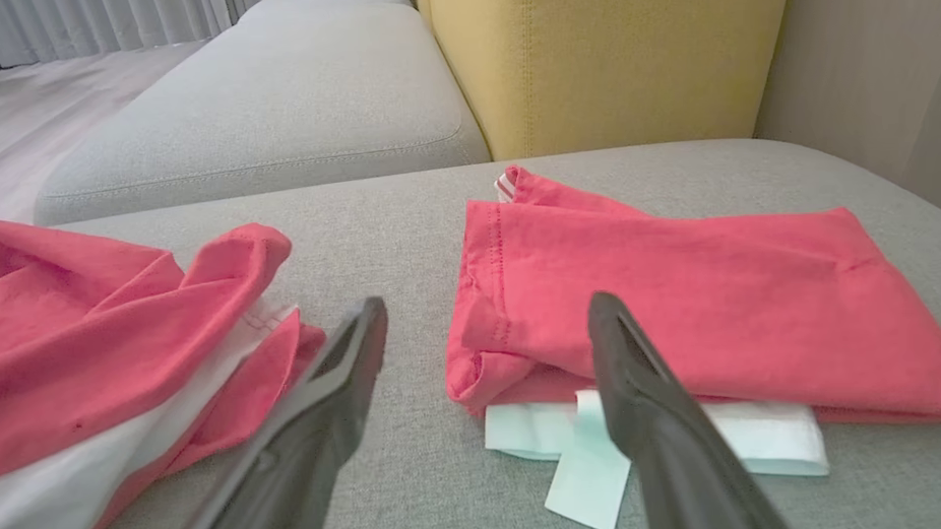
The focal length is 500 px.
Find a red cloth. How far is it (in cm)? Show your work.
Location: (785, 318)
Opposite edges: (458, 289), (919, 299)
Apparent span = √((919 − 458)² + (299 − 289)²) = 461 px
Physical span ≈ 20.9 cm
Depth = focal length × physical span / apparent span = 500 × 20.9 / 461 = 22.7 cm
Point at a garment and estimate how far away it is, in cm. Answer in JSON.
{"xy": [53, 369], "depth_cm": 17.6}
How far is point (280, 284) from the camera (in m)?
0.29
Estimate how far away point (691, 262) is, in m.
0.23
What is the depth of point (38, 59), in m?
3.15
